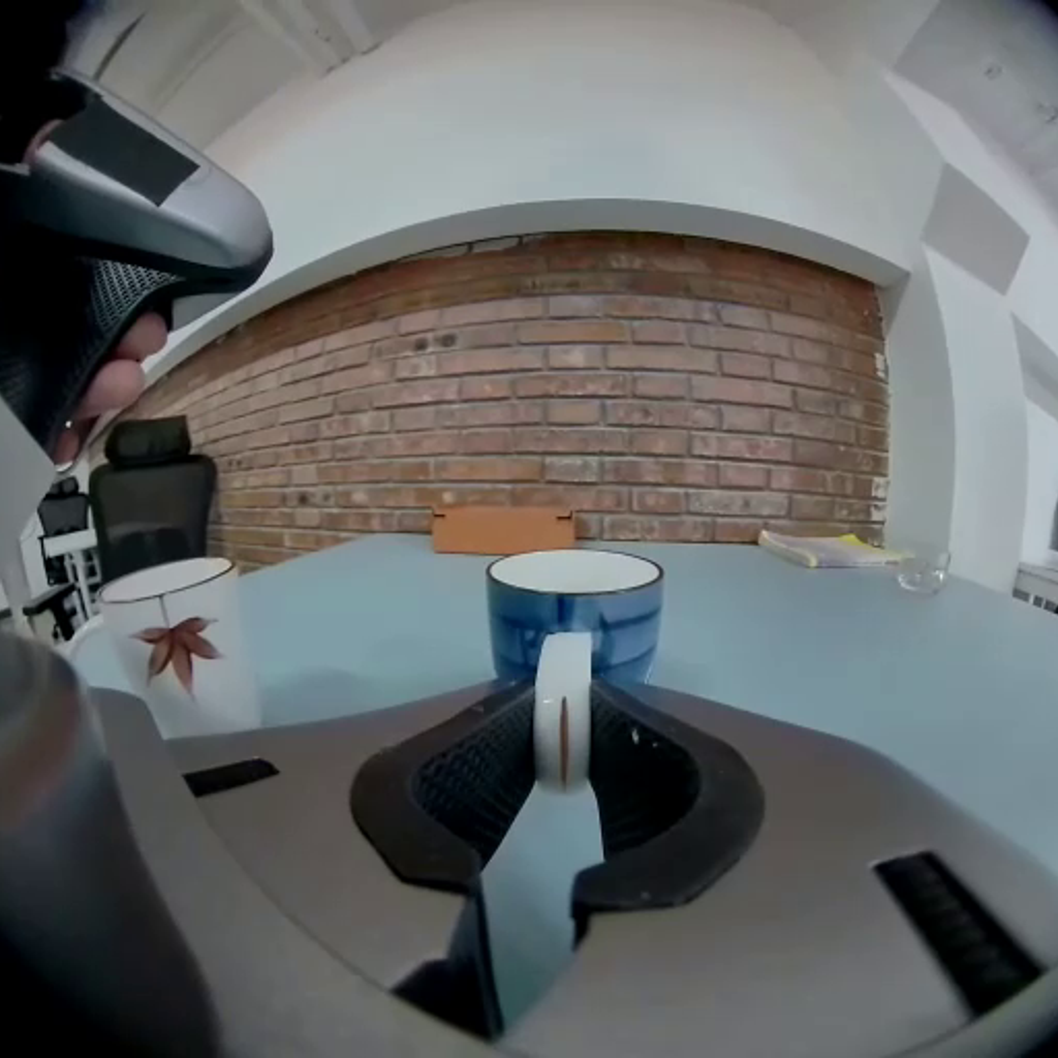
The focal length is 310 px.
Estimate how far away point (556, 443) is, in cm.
62.1
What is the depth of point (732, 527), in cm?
60.5
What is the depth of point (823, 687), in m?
0.163
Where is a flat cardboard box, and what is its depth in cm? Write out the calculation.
Pixel: (503, 532)
Endpoints: (430, 530), (575, 530)
Size in pixels = 575 − 430 = 145 px
Real size ≈ 24.5 cm
Distance from the camera = focal length × real size / size in pixels = 310 × 24.5 / 145 = 52.4 cm
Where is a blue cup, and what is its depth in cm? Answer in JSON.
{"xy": [573, 602], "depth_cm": 11.1}
